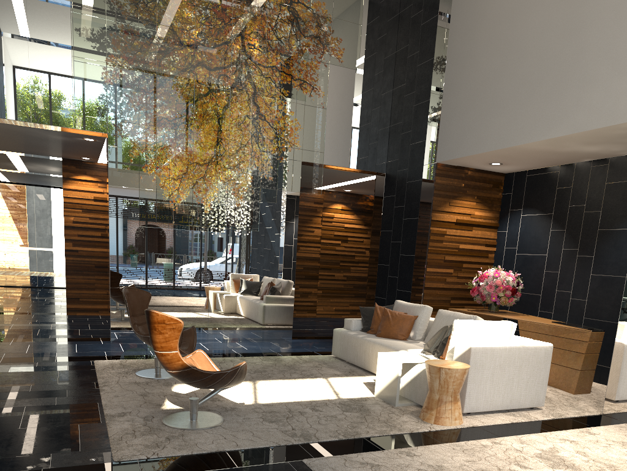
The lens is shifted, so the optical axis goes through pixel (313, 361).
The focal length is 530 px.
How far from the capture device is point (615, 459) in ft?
13.2

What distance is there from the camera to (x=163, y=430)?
13.2 ft

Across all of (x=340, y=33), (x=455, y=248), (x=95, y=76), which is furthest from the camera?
(x=455, y=248)

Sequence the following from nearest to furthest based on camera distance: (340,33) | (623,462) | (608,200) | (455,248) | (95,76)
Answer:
(623,462) → (95,76) → (608,200) → (340,33) → (455,248)

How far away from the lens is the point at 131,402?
4.70 m

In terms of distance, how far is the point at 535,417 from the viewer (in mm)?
5033

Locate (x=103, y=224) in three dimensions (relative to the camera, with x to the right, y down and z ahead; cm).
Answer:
(-394, -257, 988)

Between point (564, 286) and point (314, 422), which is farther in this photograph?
point (564, 286)

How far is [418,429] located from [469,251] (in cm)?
463

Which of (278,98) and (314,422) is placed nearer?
(314,422)

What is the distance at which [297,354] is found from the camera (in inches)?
296

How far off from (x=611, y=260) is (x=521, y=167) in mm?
1949

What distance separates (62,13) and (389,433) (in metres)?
6.57

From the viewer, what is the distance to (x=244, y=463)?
11.5ft

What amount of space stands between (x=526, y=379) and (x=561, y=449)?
1107 millimetres

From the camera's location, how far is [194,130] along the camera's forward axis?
21.7 ft

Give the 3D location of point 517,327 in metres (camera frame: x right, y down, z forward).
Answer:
(3.09, -0.53, 7.98)

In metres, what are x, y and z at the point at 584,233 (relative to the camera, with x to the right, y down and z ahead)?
(3.54, -1.68, 6.90)

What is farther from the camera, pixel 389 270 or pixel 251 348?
pixel 389 270

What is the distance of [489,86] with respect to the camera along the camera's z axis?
21.7 ft

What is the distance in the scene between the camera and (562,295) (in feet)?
23.7

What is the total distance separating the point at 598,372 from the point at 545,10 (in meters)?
4.25

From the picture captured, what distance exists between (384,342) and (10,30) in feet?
19.3
